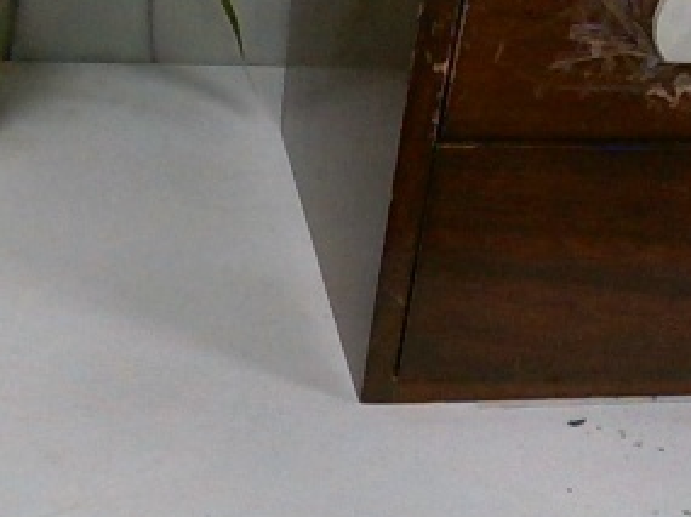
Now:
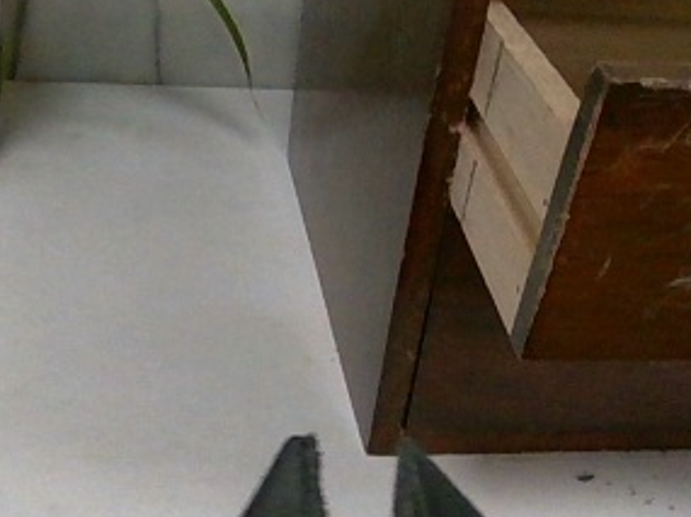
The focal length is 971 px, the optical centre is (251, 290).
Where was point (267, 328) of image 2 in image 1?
[261, 288]
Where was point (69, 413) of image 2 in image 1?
[65, 368]
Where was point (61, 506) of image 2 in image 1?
[59, 453]
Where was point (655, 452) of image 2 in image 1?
[645, 399]
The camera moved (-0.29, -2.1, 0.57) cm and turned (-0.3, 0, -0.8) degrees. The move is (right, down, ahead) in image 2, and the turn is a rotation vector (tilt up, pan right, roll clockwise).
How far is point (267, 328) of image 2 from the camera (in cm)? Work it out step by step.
In image 1: (261, 288)
Lens distortion: small
Corrected for the turn = (261, 288) rotated by (0.3, 0, 0.8) degrees = (261, 283)
Parallax in y = 283 - 328 = -45 px
Pixels from centre = 283 - 290 = -7 px
Depth = (focal length × move down - pixels from centre × move ahead) / parallax = (971 × (-2.1) - (-7) × 0.57) / (-45) = (-2039.1 - (-3.99)) / (-45) = -2035.11 / (-45) = 45.2 cm
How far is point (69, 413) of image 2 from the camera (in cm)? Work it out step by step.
In image 1: (65, 368)
Lens distortion: small
Corrected for the turn = (65, 368) rotated by (0.3, 0, 0.8) degrees = (64, 360)
Parallax in y = 360 - 413 = -53 px
Pixels from centre = 360 - 290 = 70 px
Depth = (focal length × move down - pixels from centre × move ahead) / parallax = (971 × (-2.1) - 70 × 0.57) / (-53) = (-2039.1 - 39.9) / (-53) = -2079 / (-53) = 39.2 cm
